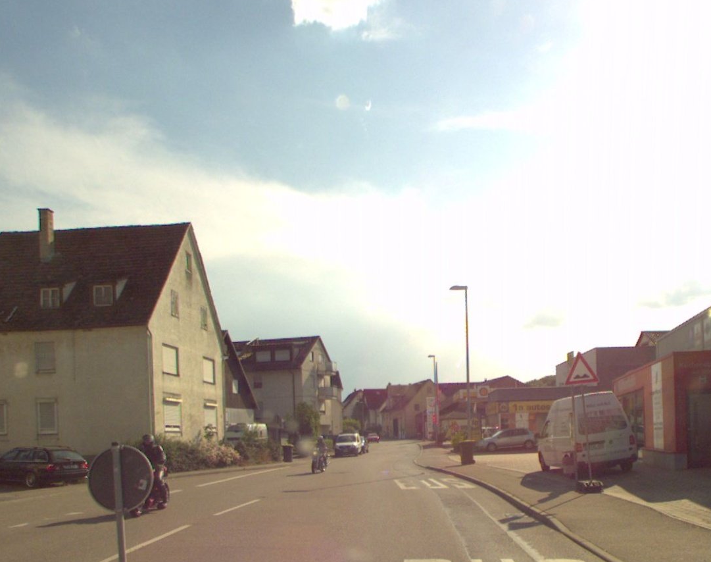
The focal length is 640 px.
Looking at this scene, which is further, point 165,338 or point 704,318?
point 165,338

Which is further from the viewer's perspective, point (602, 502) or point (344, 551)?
point (602, 502)

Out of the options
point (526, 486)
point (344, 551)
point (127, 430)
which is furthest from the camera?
point (127, 430)

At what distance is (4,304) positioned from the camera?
106 feet

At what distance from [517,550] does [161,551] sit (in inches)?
191

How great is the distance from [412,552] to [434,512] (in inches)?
165

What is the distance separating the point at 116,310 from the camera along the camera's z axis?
99.1ft

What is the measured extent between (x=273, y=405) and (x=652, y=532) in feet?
202

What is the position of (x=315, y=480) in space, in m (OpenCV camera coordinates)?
(-1.45, 6.97, 22.15)

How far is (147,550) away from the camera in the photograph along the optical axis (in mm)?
8664

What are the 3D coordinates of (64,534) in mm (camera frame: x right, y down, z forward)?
(-4825, 4109, 10341)

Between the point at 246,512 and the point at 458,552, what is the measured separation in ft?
21.3

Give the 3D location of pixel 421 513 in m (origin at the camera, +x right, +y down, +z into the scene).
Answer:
(1.29, 4.46, 11.90)

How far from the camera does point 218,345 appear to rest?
128ft

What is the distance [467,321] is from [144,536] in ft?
70.7

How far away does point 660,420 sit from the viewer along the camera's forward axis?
59.5 feet

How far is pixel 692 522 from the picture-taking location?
28.6 feet

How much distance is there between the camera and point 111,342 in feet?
98.6

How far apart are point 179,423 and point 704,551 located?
2872 cm

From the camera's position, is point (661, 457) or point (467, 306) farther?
point (467, 306)

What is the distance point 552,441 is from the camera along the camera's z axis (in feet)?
64.5

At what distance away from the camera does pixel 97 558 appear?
8.22 m

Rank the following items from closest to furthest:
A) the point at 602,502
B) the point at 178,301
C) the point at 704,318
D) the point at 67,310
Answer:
the point at 602,502 < the point at 704,318 < the point at 67,310 < the point at 178,301
